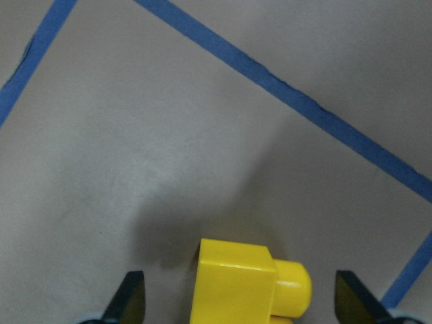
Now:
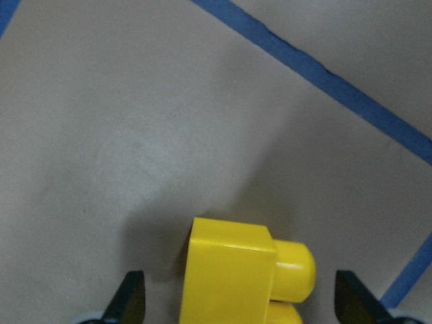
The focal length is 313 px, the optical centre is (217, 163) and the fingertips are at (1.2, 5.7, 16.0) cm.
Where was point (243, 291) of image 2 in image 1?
[246, 307]
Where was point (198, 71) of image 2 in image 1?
[207, 107]
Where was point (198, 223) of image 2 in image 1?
[206, 244]
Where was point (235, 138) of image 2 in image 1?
[238, 167]
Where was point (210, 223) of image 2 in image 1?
[216, 245]
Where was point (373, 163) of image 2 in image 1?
[362, 189]
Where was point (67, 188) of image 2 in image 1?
[85, 212]
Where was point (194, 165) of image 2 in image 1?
[201, 191]
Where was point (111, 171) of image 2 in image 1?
[126, 196]
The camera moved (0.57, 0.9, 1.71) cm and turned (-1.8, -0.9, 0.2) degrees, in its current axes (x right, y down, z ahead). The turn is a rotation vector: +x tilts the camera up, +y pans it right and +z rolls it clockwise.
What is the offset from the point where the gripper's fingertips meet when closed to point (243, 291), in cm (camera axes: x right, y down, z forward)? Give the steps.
In image 1: (246, 307)
Lens distortion: small
Without the rotation = (246, 307) rotated by (1.8, 0.9, -0.2) degrees = (251, 295)
Parallax in x = 251 − 243 = 8 px, too small to triangulate
Estimated depth ≈ 13.2 cm
Right of the camera = (x − centre x) × depth / focal length = (243 − 217) × 13.2 / 313 = 1.1 cm
Down from the camera = (y − centre y) × depth / focal length = (291 − 163) × 13.2 / 313 = 5.4 cm
Offset = (right, down, depth) − fingertips = (1.1, 5.4, 13.2) − (1.2, 5.7, 16.0) = (-0.1, -0.3, -2.8) cm
Between the fingers? maybe
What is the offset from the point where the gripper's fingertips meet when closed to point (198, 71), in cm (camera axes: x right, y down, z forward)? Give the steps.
In image 1: (207, 107)
Lens distortion: small
Without the rotation = (207, 107) rotated by (1.8, 0.9, -0.2) degrees = (212, 97)
Parallax in y = 97 − 71 = 26 px
Pixels from centre = 97 − 163 = -66 px
Depth = (focal length × move down − pixels from centre × move ahead) / parallax = (313 × 0.9 − (-66) × 1.71) / 26 = (281.7 − (-112.86)) / 26 = 394.56 / 26 = 15.2 cm
Right of the camera = (x − centre x) × depth / focal length = (198 − 217) × 15.2 / 313 = -0.9 cm
Down from the camera = (y − centre y) × depth / focal length = (71 − 163) × 15.2 / 313 = -4.5 cm
Offset = (right, down, depth) − fingertips = (-0.9, -4.5, 15.2) − (1.2, 5.7, 16.0) = (-2.1, -10.2, -0.8) cm
Between the fingers? no
